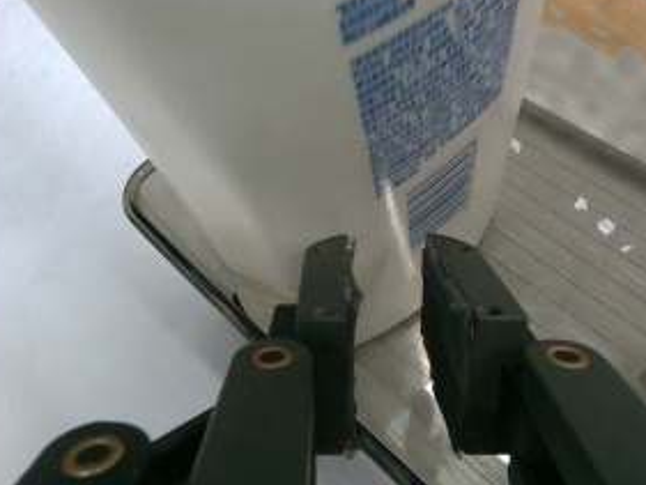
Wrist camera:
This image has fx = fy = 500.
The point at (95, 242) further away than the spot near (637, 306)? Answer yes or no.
Yes
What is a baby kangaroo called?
A joey
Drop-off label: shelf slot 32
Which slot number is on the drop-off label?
The label gives slot 32.
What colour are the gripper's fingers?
The gripper's fingers are black.
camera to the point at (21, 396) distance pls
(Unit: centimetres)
18.7 centimetres
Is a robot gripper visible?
Yes, a robot gripper is visible.
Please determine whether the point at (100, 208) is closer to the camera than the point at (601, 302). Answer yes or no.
No
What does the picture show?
A black two-fingered gripper is in front of a large white container with blue printing, standing on a grey ridged surface.
